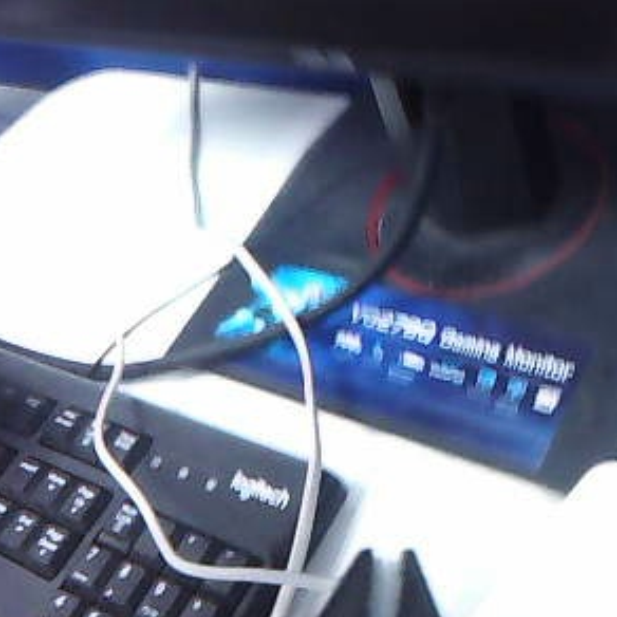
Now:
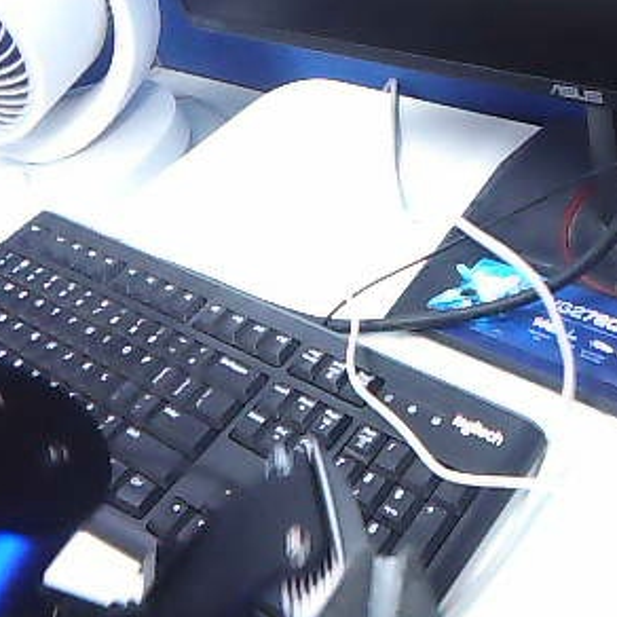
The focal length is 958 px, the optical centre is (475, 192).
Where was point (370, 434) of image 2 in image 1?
[130, 512]
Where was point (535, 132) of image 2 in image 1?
[345, 106]
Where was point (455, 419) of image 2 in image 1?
[234, 480]
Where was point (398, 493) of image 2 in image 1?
[159, 587]
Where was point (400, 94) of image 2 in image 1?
[201, 77]
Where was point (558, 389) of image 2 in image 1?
[361, 421]
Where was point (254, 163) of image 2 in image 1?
[31, 181]
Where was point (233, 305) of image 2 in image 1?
out of view
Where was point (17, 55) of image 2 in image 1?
out of view
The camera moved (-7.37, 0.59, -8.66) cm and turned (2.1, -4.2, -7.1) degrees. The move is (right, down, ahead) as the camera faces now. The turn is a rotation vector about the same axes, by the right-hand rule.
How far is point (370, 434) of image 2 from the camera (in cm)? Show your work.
Same point in image 1: (130, 512)
Lens distortion: small
Without the rotation = (130, 512) rotated by (-2.1, 4.2, 7.1) degrees = (165, 502)
Shift in x = 165 - 370 = -205 px
Pixels from centre = 165 - 475 = -310 px
Depth = (focal length * move right - pixels from centre * move ahead) / shift = (958 * (-7.37) - (-310) * (-8.66)) / (-205) = (-7060.46 - 2684.6) / (-205) = -9745.06 / (-205) = 47.5 cm
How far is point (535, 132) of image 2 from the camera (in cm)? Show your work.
Same point in image 1: (345, 106)
Lens distortion: small
Without the rotation = (345, 106) rotated by (-2.1, 4.2, 7.1) degrees = (425, 131)
Shift in x = 425 - 535 = -110 px
Pixels from centre = 425 - 475 = -50 px
Depth = (focal length * move right - pixels from centre * move ahead) / shift = (958 * (-7.37) - (-50) * (-8.66)) / (-110) = (-7060.46 - 433) / (-110) = -7493.46 / (-110) = 68.1 cm
